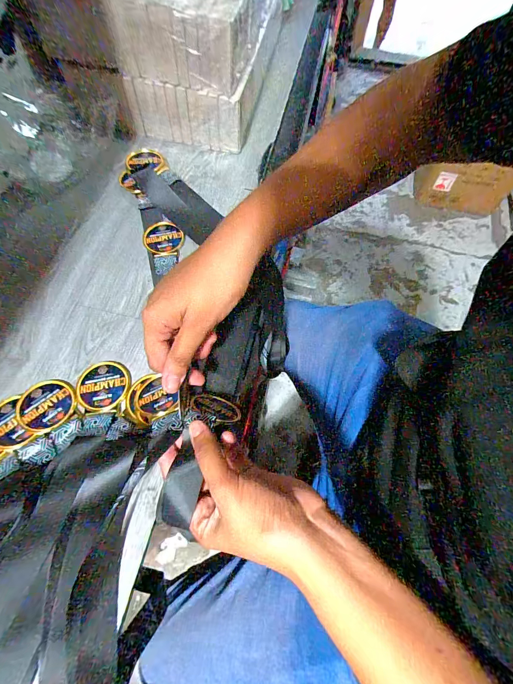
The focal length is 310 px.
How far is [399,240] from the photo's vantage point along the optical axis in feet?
4.512

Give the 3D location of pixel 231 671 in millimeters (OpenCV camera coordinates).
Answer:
(-28, 363, 342)

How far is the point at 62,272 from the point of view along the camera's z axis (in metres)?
0.358

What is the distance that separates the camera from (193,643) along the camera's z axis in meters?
0.366

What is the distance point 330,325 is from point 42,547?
0.427 metres

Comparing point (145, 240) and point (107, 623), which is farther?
point (145, 240)

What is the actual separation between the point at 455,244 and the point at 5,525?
1.640 metres

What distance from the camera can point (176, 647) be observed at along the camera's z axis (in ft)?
1.218

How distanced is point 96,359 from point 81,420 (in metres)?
0.061

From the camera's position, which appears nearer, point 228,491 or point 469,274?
point 228,491

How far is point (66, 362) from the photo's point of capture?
0.309 metres

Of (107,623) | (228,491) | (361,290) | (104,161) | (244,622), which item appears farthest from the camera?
(361,290)

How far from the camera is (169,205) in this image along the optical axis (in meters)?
0.384

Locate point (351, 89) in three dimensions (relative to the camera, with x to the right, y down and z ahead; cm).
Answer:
(55.1, -147.2, 180.5)

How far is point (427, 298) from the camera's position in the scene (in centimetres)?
126.5

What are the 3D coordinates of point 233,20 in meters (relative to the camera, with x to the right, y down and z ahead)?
(-0.024, -0.344, 0.332)

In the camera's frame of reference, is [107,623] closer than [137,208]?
Yes

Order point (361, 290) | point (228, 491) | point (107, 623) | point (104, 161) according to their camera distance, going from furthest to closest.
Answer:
point (361, 290)
point (104, 161)
point (107, 623)
point (228, 491)

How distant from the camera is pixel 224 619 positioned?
0.363 metres

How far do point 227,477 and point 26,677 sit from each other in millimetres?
187

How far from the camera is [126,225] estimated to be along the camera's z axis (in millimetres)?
386

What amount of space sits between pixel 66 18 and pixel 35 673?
62.5 cm

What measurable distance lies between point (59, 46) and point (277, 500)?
1.829ft
